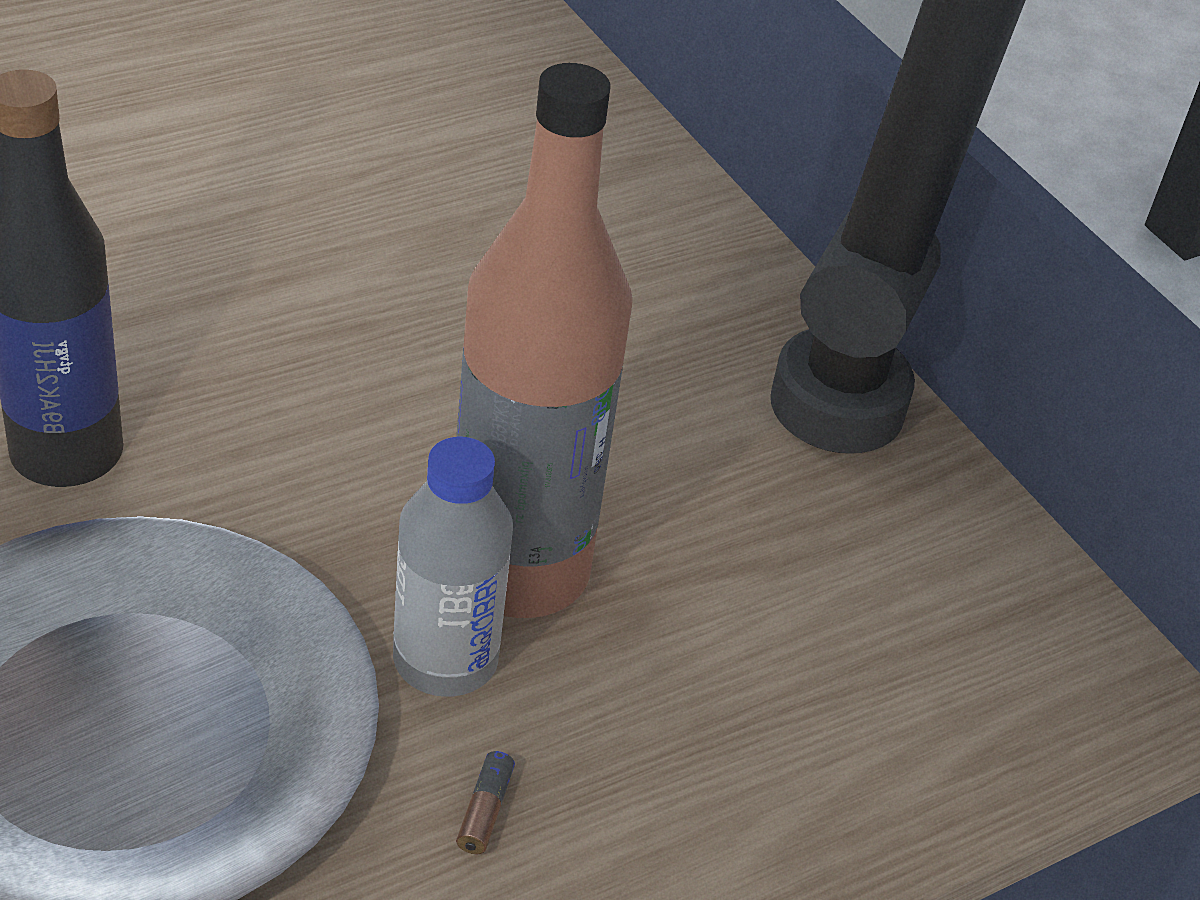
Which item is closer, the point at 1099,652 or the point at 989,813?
the point at 989,813

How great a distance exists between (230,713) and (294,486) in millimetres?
158

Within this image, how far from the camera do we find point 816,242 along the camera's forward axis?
1.21 meters

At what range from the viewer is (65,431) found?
3.254 ft

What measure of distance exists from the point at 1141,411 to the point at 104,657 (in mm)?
537

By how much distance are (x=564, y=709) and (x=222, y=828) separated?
0.582 ft

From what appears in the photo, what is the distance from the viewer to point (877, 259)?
1.02 metres

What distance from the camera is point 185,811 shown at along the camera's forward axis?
2.888 ft

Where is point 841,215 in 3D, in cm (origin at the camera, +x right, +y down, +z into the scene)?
(14.8, -14.4, 118.0)

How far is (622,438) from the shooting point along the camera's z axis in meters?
1.09

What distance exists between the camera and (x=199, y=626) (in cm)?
95.7

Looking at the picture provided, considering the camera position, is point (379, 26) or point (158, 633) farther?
point (379, 26)

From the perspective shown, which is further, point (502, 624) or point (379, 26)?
point (379, 26)

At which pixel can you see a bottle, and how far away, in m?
(550,349), 0.859 m

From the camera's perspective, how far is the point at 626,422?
110.1cm

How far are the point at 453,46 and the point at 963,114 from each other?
19.94 inches

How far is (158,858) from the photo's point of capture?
2.813ft

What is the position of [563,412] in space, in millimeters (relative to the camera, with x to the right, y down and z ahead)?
(-17, -17, 888)
